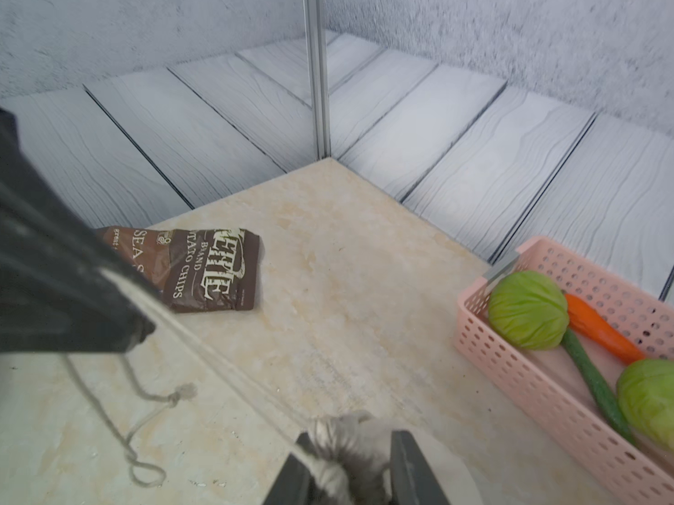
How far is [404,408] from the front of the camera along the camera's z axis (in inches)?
13.90

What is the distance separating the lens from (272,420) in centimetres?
35.0

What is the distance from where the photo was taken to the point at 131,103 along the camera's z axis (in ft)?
2.02

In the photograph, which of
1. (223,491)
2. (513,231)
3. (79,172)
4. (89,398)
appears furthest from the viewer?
(79,172)

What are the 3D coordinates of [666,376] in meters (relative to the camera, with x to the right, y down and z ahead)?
(0.337, 0.117, 0.288)

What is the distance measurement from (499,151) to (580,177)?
13.2cm

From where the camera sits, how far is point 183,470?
32.3cm

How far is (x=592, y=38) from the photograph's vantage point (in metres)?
0.49

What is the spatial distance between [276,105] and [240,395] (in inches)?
22.37

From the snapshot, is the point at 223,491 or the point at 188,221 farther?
the point at 188,221

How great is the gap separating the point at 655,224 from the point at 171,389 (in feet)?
2.22

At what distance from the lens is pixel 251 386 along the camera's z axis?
1.247ft

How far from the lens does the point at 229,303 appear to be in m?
0.44

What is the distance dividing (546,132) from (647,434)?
1.517 feet

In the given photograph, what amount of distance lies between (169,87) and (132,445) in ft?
1.94

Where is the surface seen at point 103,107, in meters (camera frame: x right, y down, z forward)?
(-0.426, -0.246, 0.597)

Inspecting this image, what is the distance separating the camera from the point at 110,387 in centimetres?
38.6

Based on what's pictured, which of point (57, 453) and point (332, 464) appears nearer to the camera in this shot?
point (332, 464)

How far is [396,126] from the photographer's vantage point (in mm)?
657

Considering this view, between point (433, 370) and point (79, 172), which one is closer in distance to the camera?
point (433, 370)

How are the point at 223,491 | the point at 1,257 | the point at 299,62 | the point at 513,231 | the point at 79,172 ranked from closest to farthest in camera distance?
the point at 1,257
the point at 223,491
the point at 513,231
the point at 79,172
the point at 299,62

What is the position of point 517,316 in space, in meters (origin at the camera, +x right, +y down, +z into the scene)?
(0.220, 0.073, 0.358)

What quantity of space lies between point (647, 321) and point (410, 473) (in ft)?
1.50
